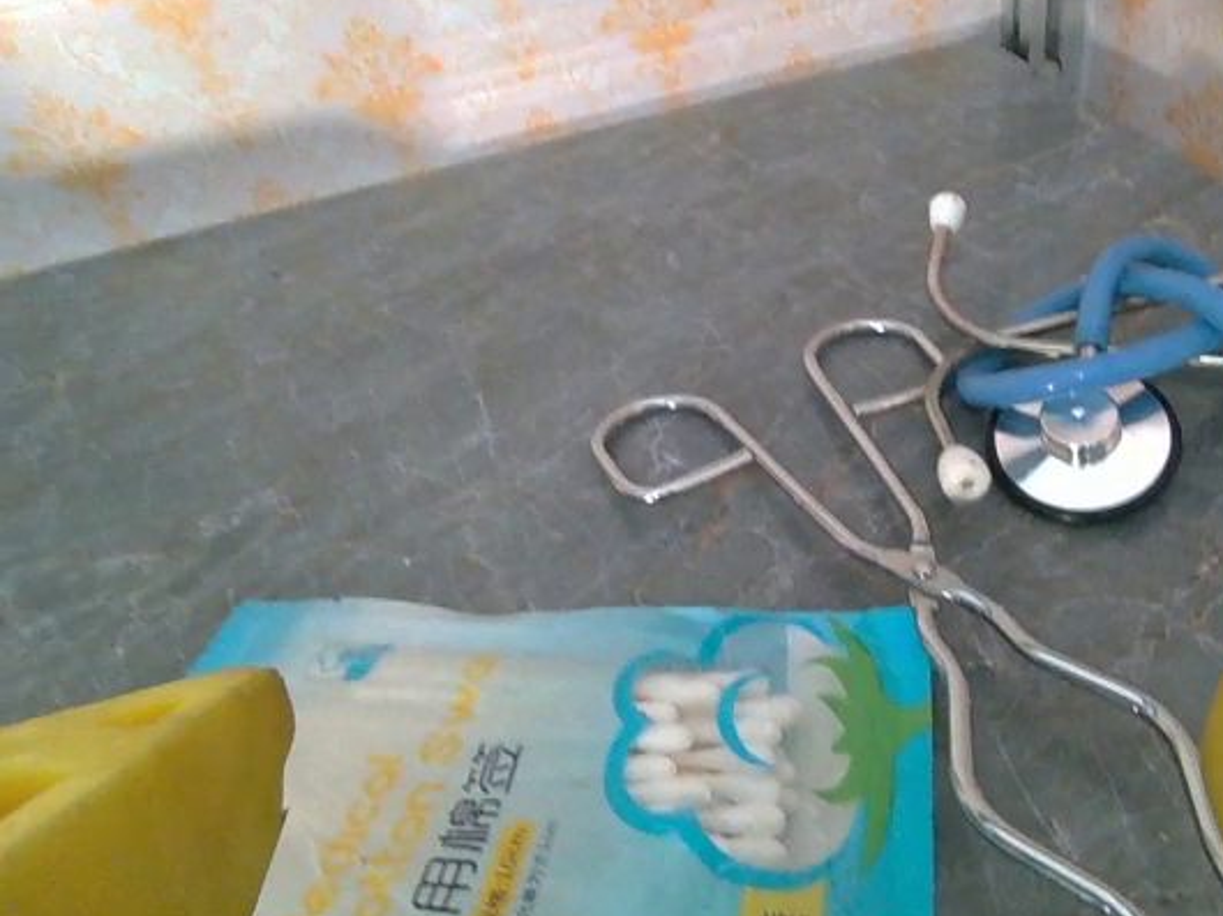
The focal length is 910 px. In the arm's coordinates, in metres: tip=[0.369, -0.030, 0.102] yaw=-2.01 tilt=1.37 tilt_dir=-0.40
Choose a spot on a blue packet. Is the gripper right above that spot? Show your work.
Blue packet: at (587, 771)
Spot straight below the gripper: below the picture
Gap right in the picture ≈ -0.042 m
Gap up in the picture ≈ 0.035 m
Picture right, in the arm's axes = (cos(yaw), sin(yaw)) = (cos(-2.01), sin(-2.01)) = (-0.425, -0.905)
Picture up, in the arm's axes = (-sin(yaw), cos(yaw)) = (0.905, -0.425)
Move = gap right × picture right + gap up × picture up = -0.042 × (-0.425, -0.905) + 0.035 × (0.905, -0.425) = (0.050, 0.023) m
Target = tip + move = (0.369, -0.030) + (0.050, 0.023) = (0.419, -0.007) m
Length of the move = √(0.050² + 0.023²) = 0.055 m
Lined up (within 0.02 m)? 0.055 ≥ 0.02, so no
